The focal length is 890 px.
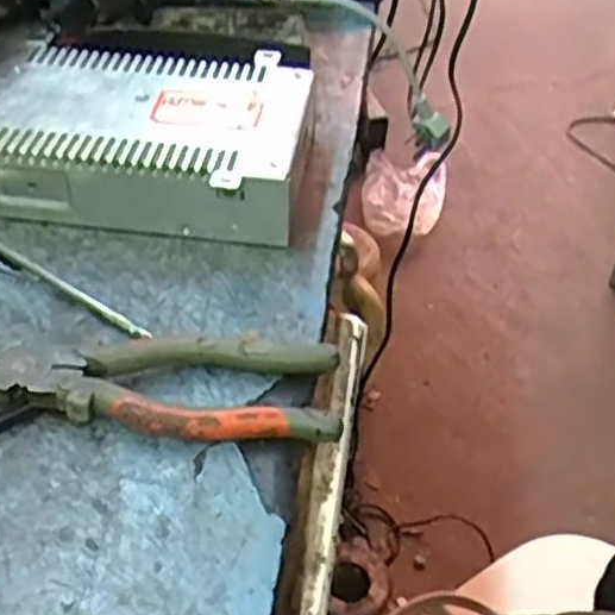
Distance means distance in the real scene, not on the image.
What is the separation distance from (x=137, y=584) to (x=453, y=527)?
0.99 meters

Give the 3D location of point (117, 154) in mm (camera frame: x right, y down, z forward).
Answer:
(-105, -85, 491)

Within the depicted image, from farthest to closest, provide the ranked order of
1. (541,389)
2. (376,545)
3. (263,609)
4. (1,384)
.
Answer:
(541,389) > (376,545) > (1,384) > (263,609)

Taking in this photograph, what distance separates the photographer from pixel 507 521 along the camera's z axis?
132.3 cm

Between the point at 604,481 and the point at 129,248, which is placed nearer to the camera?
the point at 129,248

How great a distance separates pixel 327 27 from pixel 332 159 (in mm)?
182

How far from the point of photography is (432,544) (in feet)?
4.26

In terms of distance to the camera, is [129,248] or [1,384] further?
[129,248]

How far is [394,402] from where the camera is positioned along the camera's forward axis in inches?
58.01

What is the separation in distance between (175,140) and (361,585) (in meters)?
0.82

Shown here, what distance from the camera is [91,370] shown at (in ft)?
1.39

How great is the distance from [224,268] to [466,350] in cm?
110.4

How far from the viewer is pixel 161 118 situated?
1.703 ft

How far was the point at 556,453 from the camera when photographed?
4.703ft

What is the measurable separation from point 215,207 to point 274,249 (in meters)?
0.04

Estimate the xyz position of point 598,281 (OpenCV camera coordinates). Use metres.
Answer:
(0.549, -0.049, 1.696)

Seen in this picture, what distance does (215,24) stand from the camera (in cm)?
68.3

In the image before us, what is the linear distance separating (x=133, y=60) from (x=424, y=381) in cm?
102.9

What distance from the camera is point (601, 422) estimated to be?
1460 mm

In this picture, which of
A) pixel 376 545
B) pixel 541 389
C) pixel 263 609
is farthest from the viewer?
pixel 541 389

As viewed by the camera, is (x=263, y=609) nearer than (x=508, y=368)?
Yes

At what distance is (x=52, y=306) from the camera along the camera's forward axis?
1.565 ft

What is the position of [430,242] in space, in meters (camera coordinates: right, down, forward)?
(0.243, -0.130, 1.779)
